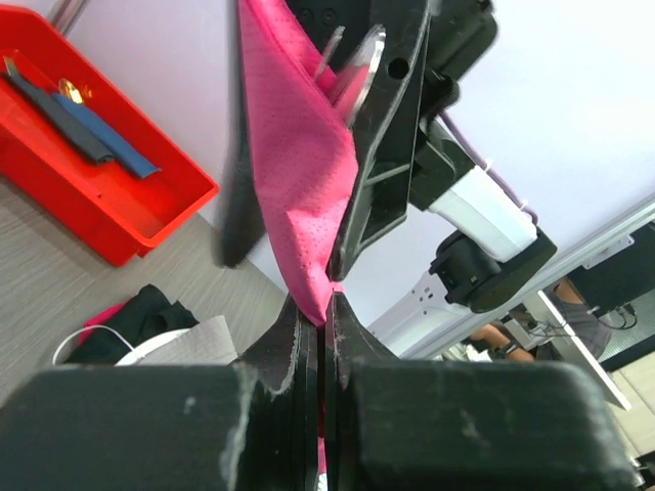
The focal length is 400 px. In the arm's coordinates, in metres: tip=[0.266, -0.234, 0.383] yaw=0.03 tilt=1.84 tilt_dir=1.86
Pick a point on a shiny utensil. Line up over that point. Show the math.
Shiny utensil: at (349, 92)
Where the gripper would land: below the image
Error right in the image ≈ -0.044 m
Error up in the image ≈ -0.012 m (measured parallel to the ground, though from here the point appears above the landing spot)
Image right, in the arm's axes = (cos(yaw), sin(yaw)) = (cos(0.03), sin(0.03)) = (1.000, 0.030)
Image up, in the arm's axes = (-sin(yaw), cos(yaw)) = (-0.030, 1.000)
Move = error right × image right + error up × image up = -0.044 × (1.000, 0.030) + (-0.012) × (-0.030, 1.000) = (-0.044, -0.013) m
Target = tip + move = (0.266, -0.234) + (-0.044, -0.013) = (0.222, -0.247) m
Length of the move = √((-0.044)² + (-0.013)²) = 0.046 m
Lined up before moving (within 0.02 m)? 0.046 ≥ 0.02, so no
